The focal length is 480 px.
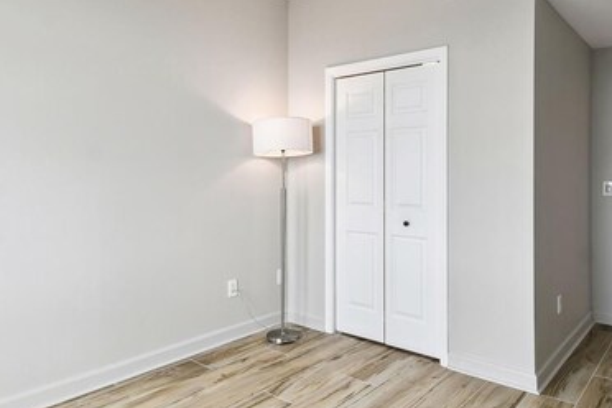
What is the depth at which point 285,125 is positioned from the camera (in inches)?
133

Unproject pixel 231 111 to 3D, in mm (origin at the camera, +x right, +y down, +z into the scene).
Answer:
(-550, -701, 3534)

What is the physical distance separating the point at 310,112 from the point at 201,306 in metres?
1.68

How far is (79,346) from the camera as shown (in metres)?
2.85

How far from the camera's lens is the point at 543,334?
2.89 meters

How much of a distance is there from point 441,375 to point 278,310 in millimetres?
1471

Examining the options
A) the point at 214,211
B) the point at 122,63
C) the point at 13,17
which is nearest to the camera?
the point at 13,17

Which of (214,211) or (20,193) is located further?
(214,211)

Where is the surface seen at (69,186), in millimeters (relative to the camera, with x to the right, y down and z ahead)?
(-1301, -107, 2730)

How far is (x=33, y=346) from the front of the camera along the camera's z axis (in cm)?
267

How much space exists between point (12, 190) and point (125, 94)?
32.2 inches

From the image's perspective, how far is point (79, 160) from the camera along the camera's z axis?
2.76m

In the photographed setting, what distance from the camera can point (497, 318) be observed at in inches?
114

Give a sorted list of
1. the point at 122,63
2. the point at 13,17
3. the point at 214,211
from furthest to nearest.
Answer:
the point at 214,211, the point at 122,63, the point at 13,17

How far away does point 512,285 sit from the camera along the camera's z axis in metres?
2.82

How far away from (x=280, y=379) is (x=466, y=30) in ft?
8.09

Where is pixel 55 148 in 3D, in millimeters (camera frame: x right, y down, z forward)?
(-1356, -310, 2661)

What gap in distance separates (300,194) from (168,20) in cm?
165

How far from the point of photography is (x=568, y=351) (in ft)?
10.8

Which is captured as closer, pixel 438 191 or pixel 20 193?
pixel 20 193

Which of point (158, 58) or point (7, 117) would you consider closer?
point (7, 117)

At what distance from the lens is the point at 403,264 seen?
340 cm

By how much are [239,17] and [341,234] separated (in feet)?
6.06
